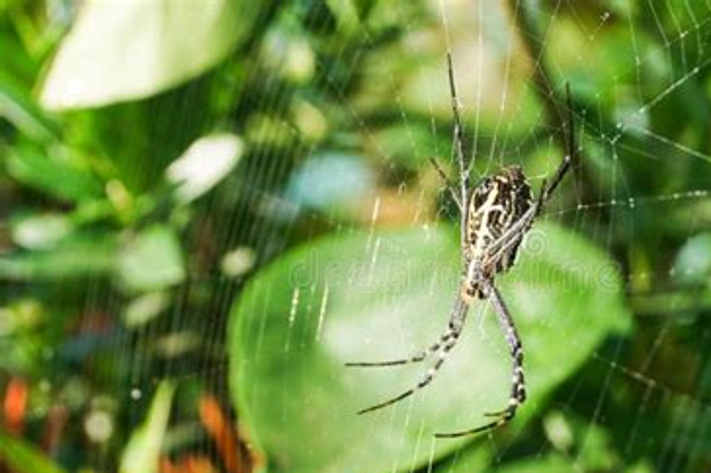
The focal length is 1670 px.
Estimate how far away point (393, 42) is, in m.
0.25
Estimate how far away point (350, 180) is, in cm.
23.6
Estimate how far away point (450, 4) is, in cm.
22.7
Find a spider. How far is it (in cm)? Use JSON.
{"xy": [485, 257], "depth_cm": 24.8}
